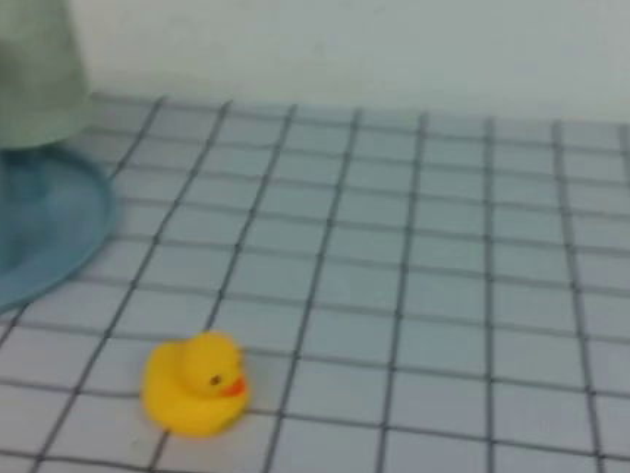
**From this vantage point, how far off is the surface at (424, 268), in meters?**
About 0.470 meters.

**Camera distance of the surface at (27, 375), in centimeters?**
The depth is 39.3 centimeters.

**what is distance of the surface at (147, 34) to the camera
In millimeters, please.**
Around 580 millimeters.

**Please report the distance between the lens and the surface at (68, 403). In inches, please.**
15.0 inches or so.

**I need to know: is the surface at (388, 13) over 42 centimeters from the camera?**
Yes

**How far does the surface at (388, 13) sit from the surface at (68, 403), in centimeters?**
32.1 centimeters or so.

